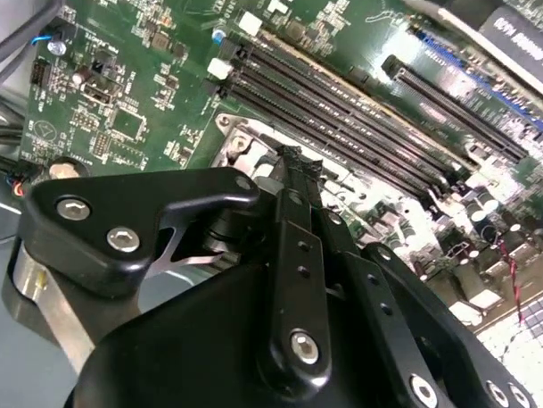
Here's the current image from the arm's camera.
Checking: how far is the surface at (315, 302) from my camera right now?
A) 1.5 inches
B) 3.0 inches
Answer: B
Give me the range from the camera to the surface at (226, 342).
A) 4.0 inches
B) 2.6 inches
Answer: B
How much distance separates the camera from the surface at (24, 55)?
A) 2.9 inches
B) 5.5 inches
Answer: B
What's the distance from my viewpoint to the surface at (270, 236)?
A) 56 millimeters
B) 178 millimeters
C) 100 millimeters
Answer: C
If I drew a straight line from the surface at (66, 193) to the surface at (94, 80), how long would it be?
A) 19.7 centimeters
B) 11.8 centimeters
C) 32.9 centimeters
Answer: B
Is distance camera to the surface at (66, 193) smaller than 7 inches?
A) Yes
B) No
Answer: A
